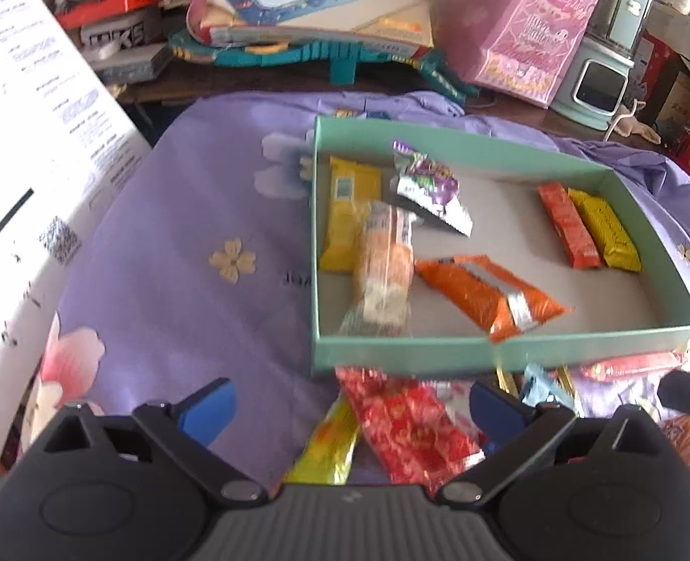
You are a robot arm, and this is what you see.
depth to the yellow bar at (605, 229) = 355 millimetres
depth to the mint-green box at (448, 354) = 221 millimetres
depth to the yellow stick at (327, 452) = 195 millimetres
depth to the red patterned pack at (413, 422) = 193 millimetres
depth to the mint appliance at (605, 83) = 515 millimetres
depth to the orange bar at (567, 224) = 360 millimetres
